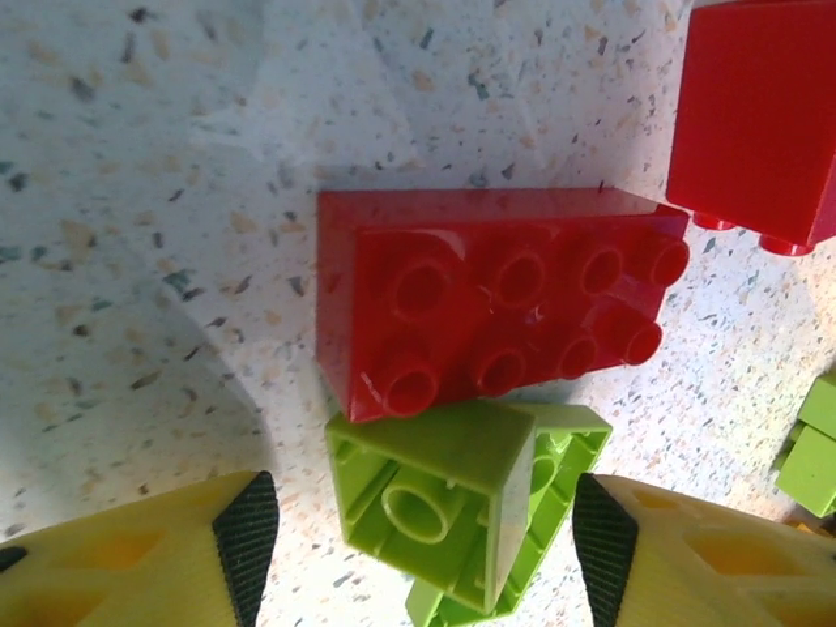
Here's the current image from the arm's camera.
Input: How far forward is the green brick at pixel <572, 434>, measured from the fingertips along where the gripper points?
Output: approx. 1.1 in
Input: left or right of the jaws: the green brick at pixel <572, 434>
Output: right
